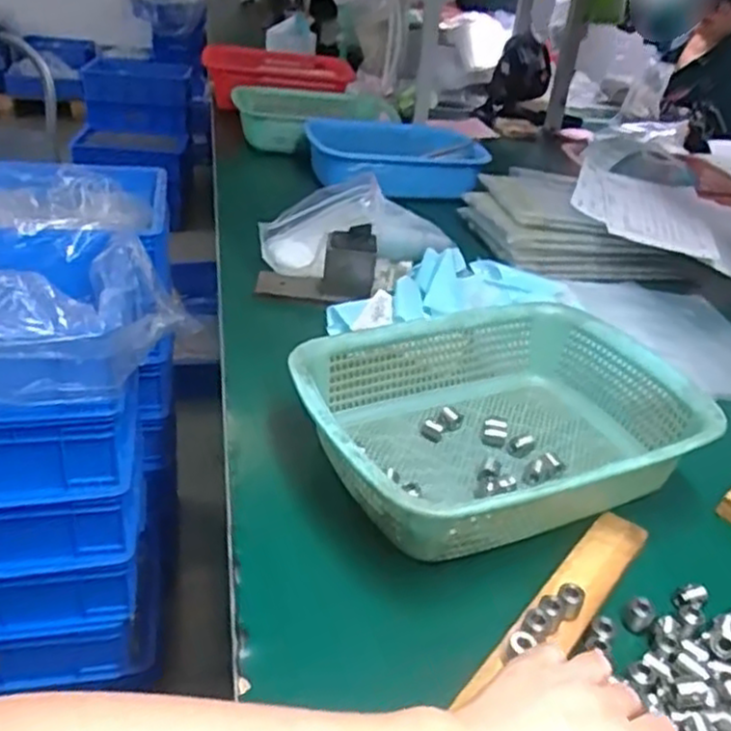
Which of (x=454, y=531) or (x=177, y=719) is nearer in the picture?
(x=177, y=719)

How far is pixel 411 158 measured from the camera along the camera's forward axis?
3.852ft

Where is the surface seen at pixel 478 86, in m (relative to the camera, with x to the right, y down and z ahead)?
(0.263, -0.647, 1.714)

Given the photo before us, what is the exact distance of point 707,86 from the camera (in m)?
1.818

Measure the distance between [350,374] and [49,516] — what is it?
1.465 ft

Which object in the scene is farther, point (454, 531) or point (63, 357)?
point (63, 357)

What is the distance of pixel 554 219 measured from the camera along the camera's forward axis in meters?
0.929

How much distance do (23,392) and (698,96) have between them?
1.737 metres

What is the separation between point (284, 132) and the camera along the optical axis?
4.138 ft

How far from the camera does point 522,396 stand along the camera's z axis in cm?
67.6

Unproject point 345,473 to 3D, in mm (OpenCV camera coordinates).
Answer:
(-15, 79, 547)

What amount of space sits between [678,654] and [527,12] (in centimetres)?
158.7

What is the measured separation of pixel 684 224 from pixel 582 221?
13.7 cm

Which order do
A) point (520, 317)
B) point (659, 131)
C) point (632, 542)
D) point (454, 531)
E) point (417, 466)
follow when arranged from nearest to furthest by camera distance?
point (454, 531) < point (632, 542) < point (417, 466) < point (520, 317) < point (659, 131)

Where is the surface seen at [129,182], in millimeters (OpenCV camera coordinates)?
(-386, -299, 1212)

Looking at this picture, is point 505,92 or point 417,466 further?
point 505,92

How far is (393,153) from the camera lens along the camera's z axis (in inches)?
46.89

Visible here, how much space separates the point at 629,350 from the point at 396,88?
44.26 inches

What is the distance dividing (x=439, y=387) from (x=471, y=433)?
0.057 m

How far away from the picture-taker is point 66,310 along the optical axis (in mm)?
750

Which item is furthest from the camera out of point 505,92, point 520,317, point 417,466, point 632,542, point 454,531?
point 505,92

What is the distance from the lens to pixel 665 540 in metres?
0.583

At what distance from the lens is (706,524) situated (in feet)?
1.910
